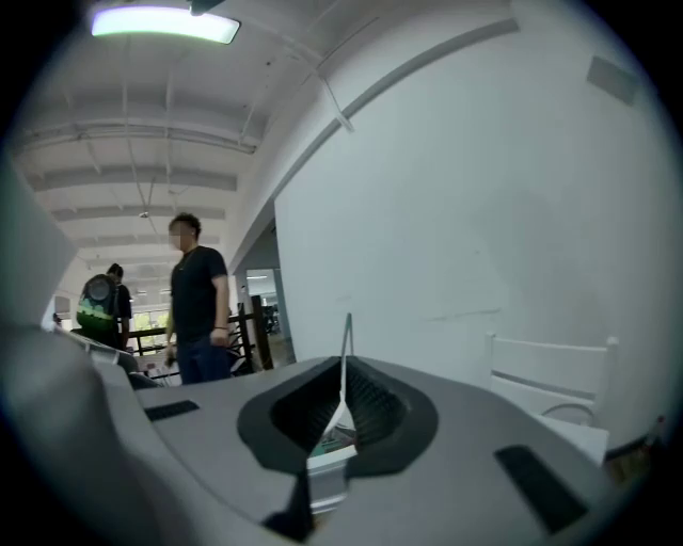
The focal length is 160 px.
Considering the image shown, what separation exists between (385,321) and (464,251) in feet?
1.39

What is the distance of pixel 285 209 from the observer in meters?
1.28

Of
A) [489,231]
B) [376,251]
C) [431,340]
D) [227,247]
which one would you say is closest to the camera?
[489,231]

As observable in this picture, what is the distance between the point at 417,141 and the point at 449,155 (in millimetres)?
157

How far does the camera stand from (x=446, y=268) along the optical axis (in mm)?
510

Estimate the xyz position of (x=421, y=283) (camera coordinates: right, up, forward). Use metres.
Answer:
(0.297, -0.029, 0.577)

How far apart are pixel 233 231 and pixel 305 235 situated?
2.64 metres

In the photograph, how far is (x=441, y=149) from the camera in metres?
0.47

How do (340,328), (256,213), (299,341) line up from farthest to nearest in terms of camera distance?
1. (256,213)
2. (299,341)
3. (340,328)

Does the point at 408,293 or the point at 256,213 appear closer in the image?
the point at 408,293

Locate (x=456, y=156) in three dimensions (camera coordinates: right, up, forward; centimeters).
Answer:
(41.1, 43.3, 43.5)

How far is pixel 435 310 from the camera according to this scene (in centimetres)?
53.9

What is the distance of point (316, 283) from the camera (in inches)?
39.90

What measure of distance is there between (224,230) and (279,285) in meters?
2.20

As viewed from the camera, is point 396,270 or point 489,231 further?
point 396,270

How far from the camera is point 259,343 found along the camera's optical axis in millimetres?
2069

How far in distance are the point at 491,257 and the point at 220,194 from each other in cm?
426.7

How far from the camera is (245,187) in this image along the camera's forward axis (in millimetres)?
2110

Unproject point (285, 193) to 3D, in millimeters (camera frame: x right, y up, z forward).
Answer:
(-498, 717, 1282)

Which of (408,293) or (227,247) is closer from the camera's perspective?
(408,293)

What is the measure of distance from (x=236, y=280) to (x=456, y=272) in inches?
186.25

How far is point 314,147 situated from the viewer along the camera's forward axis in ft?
3.13

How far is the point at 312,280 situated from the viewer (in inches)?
41.04
